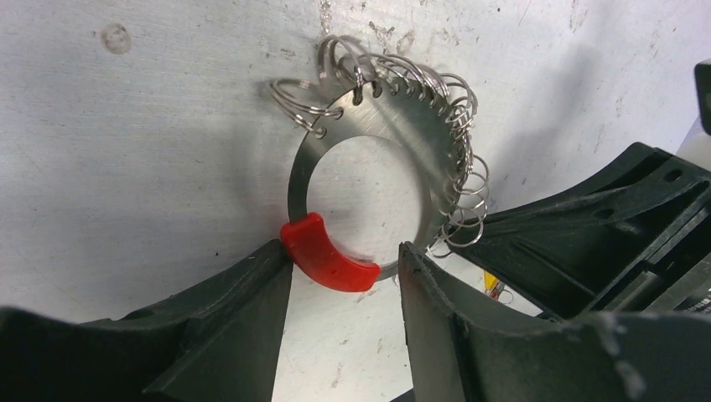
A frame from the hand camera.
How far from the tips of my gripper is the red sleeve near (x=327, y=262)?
Straight-line range from the fingertips to the red sleeve near (x=327, y=262): 1.6 centimeters.
